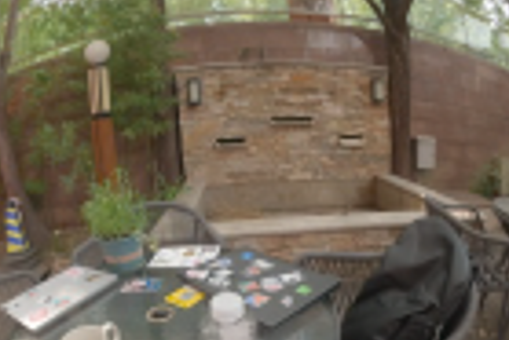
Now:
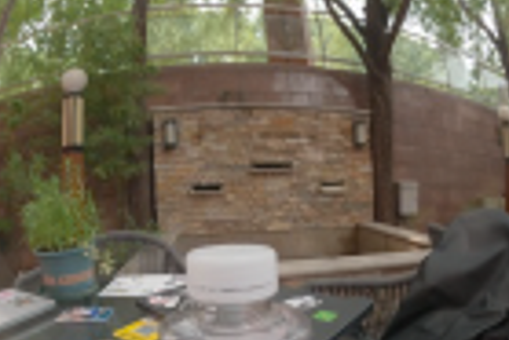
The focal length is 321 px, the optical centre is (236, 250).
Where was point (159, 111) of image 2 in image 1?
[181, 71]
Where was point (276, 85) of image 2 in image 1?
[295, 42]
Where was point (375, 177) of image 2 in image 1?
[393, 132]
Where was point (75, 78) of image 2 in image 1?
[97, 50]
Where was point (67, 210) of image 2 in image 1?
[120, 206]
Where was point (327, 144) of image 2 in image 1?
[346, 99]
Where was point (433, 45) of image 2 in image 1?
[452, 5]
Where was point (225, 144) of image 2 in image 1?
[247, 100]
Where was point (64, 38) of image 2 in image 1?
[80, 5]
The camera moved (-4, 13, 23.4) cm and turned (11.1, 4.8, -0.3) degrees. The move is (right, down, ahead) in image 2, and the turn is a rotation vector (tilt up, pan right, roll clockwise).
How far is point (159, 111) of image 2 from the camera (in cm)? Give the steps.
In image 1: (181, 71)
Lens distortion: too large to triangulate
Estimated depth ~ 312.7 cm
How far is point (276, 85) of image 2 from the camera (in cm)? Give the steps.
In image 1: (295, 42)
Lens distortion: too large to triangulate
Estimated depth ~ 329.8 cm
